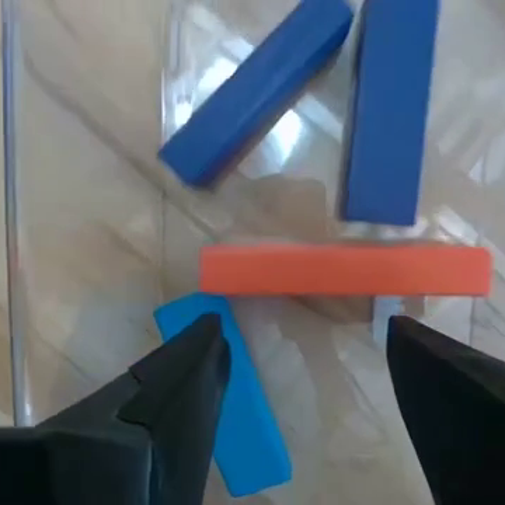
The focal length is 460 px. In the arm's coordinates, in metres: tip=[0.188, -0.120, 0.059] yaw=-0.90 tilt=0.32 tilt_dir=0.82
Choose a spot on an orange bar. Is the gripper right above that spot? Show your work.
Orange bar: pixel (344, 270)
Going straight down, the gripper lands at: (302, 295)
Error right in the picture ~ 0.011 m
Error up in the picture ~ 0.013 m
Picture right, in the arm's axes = (cos(yaw), sin(yaw)) = (cos(-0.90), sin(-0.90)) = (0.622, -0.783)
Picture up, in the arm's axes = (-sin(yaw), cos(yaw)) = (0.783, 0.622)
Move = error right * picture right + error up * picture up = 0.011 * (0.622, -0.783) + 0.013 * (0.783, 0.622) = (0.017, -0.001) m
Goal = tip + move = (0.188, -0.120) + (0.017, -0.001) = (0.205, -0.121) m
Distance to move = sqrt(0.017**2 + (-0.001)**2) = 0.017 m
Lined up (within 0.02 m)? 0.017 < 0.02, so yes
